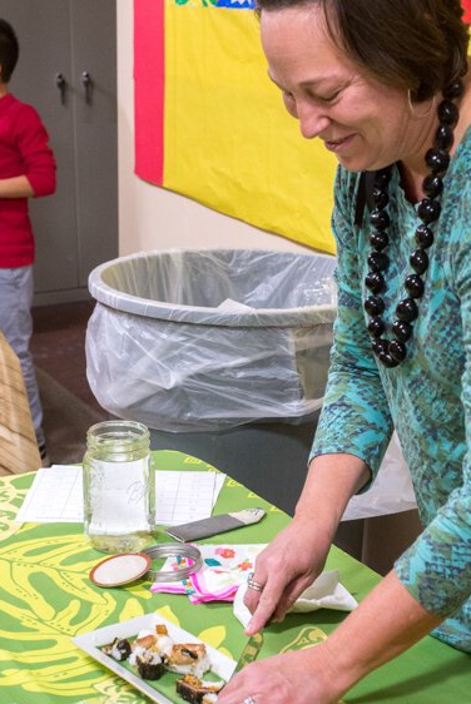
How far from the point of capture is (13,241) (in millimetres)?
3273

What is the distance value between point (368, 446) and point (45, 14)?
13.6 feet

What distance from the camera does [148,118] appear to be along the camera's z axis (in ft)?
10.7

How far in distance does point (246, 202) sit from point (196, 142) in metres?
0.35

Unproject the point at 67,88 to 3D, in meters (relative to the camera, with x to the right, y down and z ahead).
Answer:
(-0.82, -1.28, 4.90)

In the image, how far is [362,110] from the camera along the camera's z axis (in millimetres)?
866

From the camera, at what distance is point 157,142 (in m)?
3.22

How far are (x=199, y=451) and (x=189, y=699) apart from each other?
3.40ft

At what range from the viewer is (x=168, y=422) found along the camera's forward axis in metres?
1.95

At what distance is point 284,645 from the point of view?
1031 millimetres

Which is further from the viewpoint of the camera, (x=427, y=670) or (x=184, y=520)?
(x=184, y=520)

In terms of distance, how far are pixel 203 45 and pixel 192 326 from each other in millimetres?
1260

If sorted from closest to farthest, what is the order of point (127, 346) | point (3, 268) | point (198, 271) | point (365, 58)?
1. point (365, 58)
2. point (127, 346)
3. point (198, 271)
4. point (3, 268)

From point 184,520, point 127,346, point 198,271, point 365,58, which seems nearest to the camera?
point 365,58

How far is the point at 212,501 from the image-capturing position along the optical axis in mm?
1338

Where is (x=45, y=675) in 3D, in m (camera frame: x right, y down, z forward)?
(-0.18, 0.31, 0.96)

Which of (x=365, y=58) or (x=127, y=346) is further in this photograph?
(x=127, y=346)

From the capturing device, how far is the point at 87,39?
4.87 meters

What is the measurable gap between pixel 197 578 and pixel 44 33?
4155mm

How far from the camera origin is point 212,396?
1909mm

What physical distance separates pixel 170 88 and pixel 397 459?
1586 millimetres

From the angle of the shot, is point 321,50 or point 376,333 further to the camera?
point 376,333

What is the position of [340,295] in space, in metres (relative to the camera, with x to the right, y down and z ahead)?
(0.12, -0.06, 1.14)
